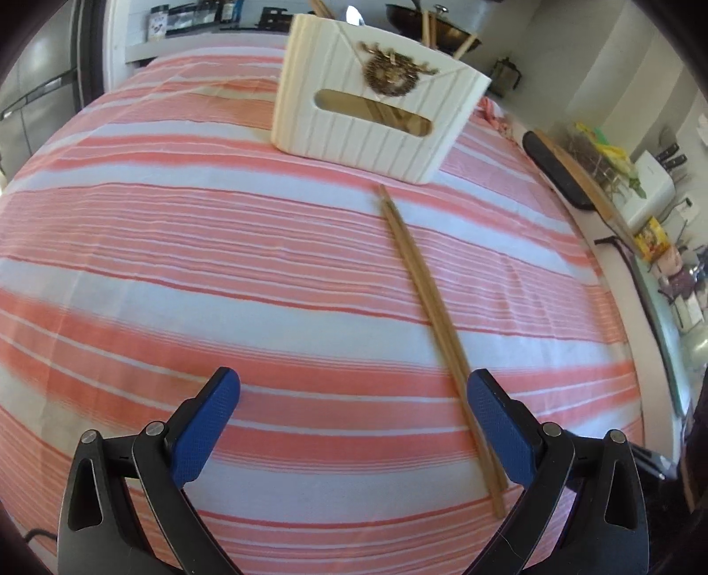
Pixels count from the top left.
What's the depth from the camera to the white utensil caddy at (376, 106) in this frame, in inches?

The camera is 6.8 in from the white utensil caddy at (376, 106).

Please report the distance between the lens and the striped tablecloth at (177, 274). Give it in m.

Somewhere near 0.129 m.

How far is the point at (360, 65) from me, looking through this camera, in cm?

Estimated at 14.3 cm.

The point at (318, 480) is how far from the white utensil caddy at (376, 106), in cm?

About 23.9 cm.

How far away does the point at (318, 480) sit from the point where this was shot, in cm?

Depth: 9.9 cm.

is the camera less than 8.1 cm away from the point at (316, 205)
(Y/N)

N.

